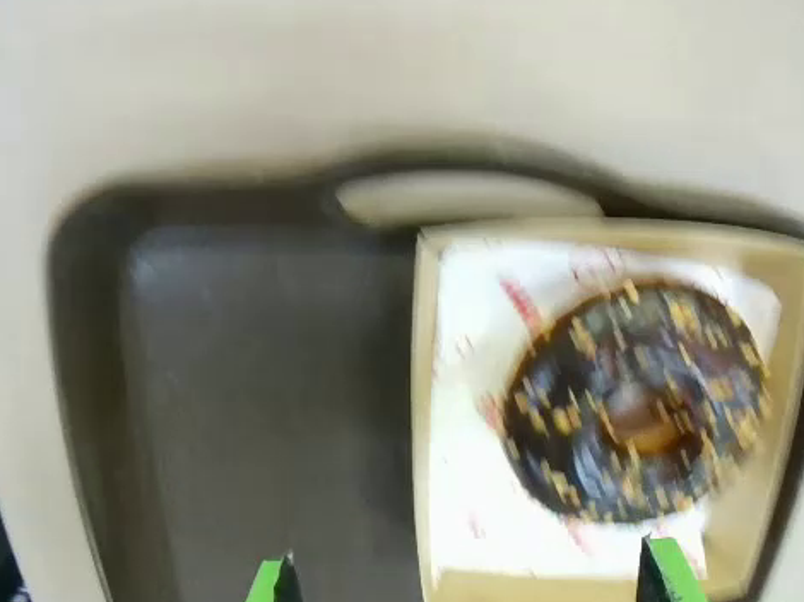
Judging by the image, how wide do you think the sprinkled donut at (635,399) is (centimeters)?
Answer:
About 9.0 cm, judging by the image.
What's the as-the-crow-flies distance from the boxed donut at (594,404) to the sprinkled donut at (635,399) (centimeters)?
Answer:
Looks like 1.3 cm.
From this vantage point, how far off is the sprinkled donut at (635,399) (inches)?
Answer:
I'd estimate 7.6 in.
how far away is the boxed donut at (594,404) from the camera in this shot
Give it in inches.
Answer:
I'd say 7.6 in.
